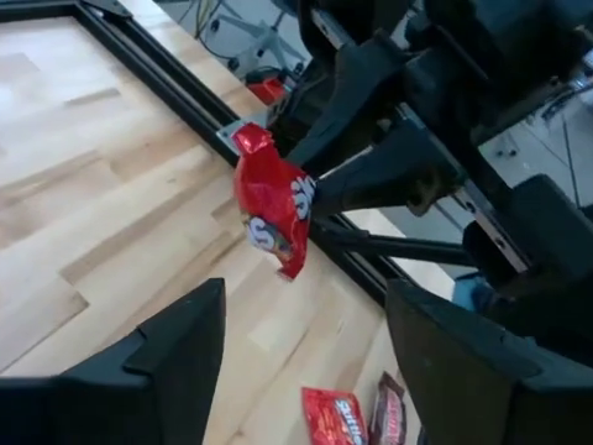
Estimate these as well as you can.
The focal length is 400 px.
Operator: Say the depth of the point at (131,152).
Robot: 47.9 cm
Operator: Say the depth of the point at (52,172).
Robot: 40.5 cm
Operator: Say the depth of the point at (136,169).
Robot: 46.8 cm
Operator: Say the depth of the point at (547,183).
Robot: 16.2 cm
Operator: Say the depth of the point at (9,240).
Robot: 34.3 cm
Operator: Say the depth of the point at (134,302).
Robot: 37.6 cm
